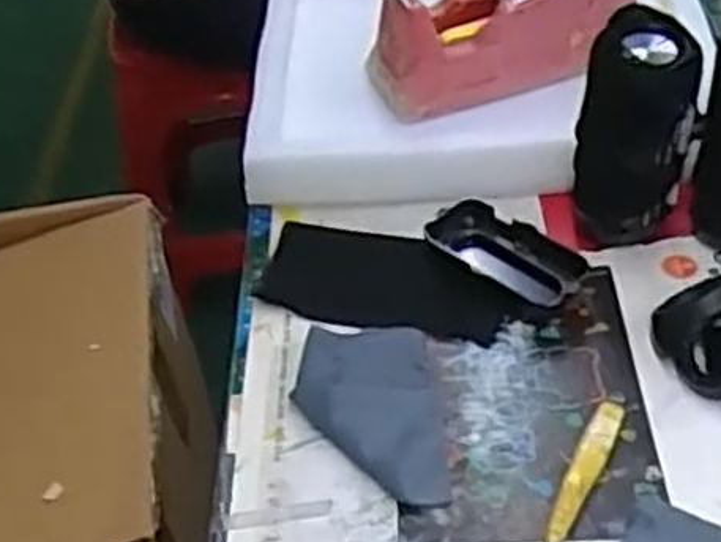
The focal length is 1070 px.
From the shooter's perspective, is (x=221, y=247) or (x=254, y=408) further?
(x=221, y=247)

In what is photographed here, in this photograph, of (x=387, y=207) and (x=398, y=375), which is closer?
(x=398, y=375)

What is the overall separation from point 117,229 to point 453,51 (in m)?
0.323

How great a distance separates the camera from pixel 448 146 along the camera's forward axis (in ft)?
2.574

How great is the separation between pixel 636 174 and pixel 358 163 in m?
0.197

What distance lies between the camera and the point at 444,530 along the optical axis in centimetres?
58.7

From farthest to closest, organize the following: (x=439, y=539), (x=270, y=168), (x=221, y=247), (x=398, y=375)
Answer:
(x=221, y=247)
(x=270, y=168)
(x=398, y=375)
(x=439, y=539)

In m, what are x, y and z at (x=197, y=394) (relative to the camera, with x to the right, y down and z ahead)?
(-0.142, 0.108, 0.925)

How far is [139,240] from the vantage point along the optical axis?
2.945 feet

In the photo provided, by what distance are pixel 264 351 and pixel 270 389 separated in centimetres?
3.7

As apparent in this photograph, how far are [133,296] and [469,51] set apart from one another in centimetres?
32.2

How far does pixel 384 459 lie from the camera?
614mm

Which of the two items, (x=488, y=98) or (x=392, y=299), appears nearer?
(x=392, y=299)

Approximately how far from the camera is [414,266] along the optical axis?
28.88 inches

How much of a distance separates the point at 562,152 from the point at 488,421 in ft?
0.732

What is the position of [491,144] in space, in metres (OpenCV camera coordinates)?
(0.093, -0.090, 0.772)

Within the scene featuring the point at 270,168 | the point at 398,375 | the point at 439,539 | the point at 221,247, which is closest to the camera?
the point at 439,539

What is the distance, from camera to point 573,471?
59.6 cm

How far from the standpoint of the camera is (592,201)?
729 mm

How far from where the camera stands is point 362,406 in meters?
0.636

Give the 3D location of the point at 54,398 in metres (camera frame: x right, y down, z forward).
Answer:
(-0.243, 0.101, 0.833)

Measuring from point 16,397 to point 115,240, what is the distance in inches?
6.15

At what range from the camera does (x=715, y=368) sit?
2.077ft
